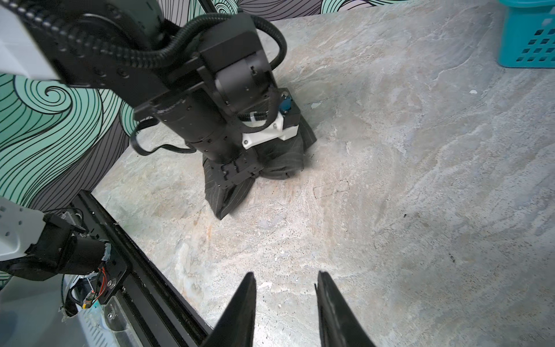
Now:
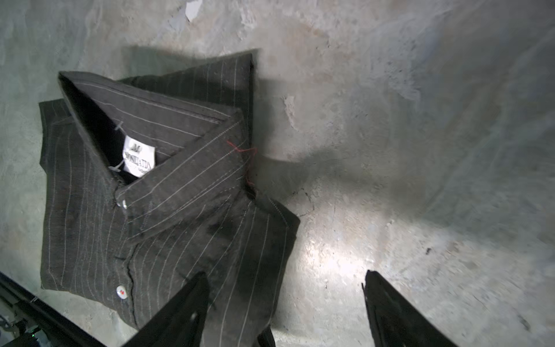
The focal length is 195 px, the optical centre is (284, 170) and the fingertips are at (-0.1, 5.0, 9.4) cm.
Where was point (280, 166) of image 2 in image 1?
[337, 167]
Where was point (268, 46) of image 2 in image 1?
[344, 123]
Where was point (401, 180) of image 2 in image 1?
[395, 182]
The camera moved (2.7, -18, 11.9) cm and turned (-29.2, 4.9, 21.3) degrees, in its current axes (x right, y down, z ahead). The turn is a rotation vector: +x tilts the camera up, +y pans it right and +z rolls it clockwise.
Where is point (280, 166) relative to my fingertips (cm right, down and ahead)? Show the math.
Match in image 1: (337, 167)
Lens distortion: small
Corrected for the turn = (337, 167) rotated by (29.2, -4.9, -21.3) degrees = (301, 40)
Shift in y = 40 - 166 = -126 px
Pixels from centre = 40 - 170 = -130 px
Depth = (focal length × move down - pixels from centre × move ahead) / shift = (195 × (-18) - (-130) × 11.9) / (-126) = (-3510 - (-1547)) / (-126) = -1963 / (-126) = 15.6 cm
Right of the camera = (x - centre x) × depth / focal length = (280 - 284) × 15.6 / 195 = -0.3 cm
Down from the camera = (y - centre y) × depth / focal length = (166 - 170) × 15.6 / 195 = -0.3 cm
From the fingertips = (right, down, depth) - fingertips = (-0.3, -0.3, 15.6) - (-0.1, 5.0, 9.4) = (-0.2, -5.3, 6.2) cm
Is that point where the fingertips would close? no
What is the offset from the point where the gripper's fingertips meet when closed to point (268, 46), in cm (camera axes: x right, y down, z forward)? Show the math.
Match in image 1: (344, 123)
Lens distortion: small
Corrected for the turn = (344, 123) rotated by (29.2, -4.9, -21.3) degrees = (293, -30)
Shift in y = -30 - 46 = -76 px
Pixels from centre = -30 - 170 = -200 px
Depth = (focal length × move down - pixels from centre × move ahead) / shift = (195 × (-18) - (-200) × 11.9) / (-76) = (-3510 - (-2380)) / (-76) = -1130 / (-76) = 14.9 cm
Right of the camera ≈ -1.2 cm
Down from the camera ≈ -8.9 cm
From the fingertips = (right, down, depth) - fingertips = (-1.2, -8.9, 14.9) - (-0.1, 5.0, 9.4) = (-1.1, -13.9, 5.5) cm
Is that point where the fingertips would close? no
